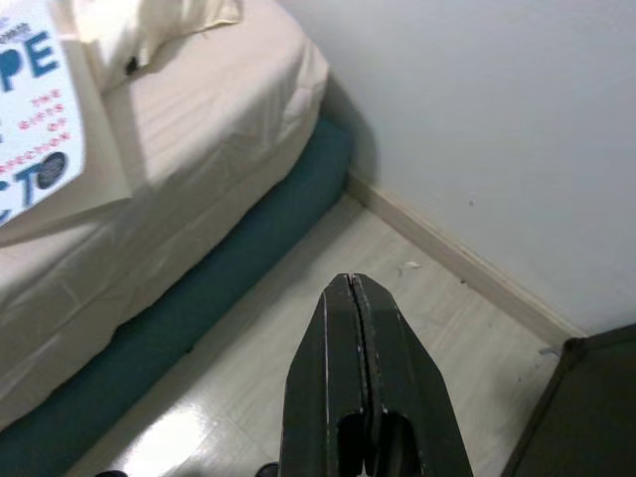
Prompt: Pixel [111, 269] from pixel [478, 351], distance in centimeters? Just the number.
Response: 60.2

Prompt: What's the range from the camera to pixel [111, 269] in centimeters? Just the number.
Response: 40.4

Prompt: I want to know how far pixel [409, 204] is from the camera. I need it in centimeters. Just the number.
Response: 74.0

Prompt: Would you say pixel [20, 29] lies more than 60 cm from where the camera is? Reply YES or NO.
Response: NO

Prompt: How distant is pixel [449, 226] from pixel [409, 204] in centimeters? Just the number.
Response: 8.3

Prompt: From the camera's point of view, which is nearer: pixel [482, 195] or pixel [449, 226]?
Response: pixel [482, 195]

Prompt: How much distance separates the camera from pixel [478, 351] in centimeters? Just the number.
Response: 70.9

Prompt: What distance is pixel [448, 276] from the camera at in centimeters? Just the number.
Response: 77.0

